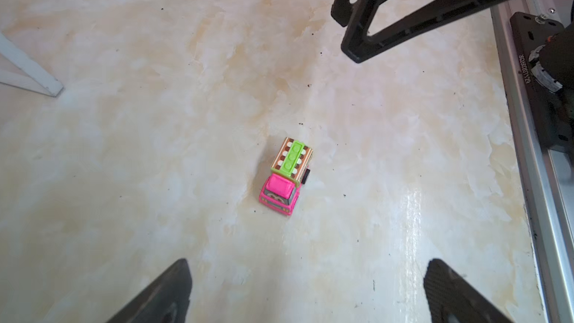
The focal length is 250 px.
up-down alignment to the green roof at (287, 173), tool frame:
down: 26 mm
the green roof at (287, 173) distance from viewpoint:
189 mm
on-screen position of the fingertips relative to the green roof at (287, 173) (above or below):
below
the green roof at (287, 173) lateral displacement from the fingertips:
left: 14 mm
